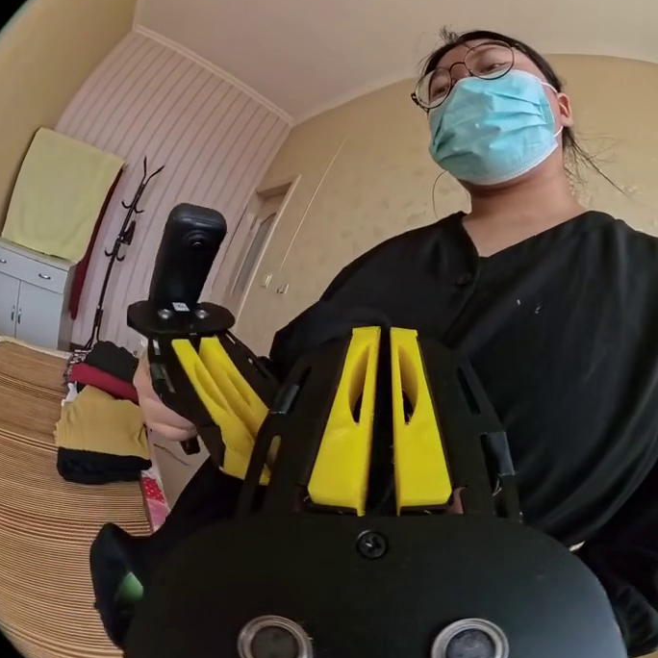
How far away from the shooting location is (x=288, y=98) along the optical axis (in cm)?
265.4

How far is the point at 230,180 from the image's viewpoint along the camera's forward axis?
2.97 meters

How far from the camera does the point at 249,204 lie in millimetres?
3246

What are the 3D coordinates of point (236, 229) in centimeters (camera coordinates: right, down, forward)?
(-121.6, -124.6, 327.8)

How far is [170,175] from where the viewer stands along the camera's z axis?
8.270 ft

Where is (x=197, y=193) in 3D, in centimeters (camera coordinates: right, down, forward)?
(-158.7, -153.8, 279.9)

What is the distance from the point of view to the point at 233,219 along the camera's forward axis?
3.20 meters

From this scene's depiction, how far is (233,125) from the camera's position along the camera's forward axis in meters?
2.70

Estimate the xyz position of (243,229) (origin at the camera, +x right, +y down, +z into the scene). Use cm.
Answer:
(-113.1, -126.3, 333.6)

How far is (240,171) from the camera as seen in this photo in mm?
3002

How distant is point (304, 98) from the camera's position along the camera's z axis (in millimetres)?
2585

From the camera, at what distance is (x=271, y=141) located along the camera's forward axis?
10.026 feet
